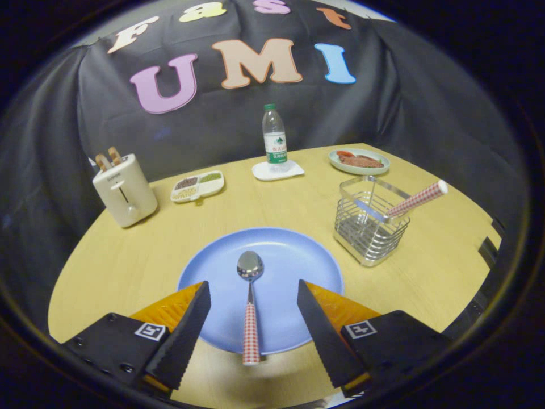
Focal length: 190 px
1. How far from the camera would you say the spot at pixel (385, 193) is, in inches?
15.3 inches
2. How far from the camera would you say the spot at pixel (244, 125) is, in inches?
27.3 inches
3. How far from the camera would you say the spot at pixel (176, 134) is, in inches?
25.4 inches
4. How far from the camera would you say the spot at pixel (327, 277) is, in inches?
8.4 inches
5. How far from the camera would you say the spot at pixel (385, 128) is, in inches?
30.4 inches
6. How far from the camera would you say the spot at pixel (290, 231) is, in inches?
10.9 inches
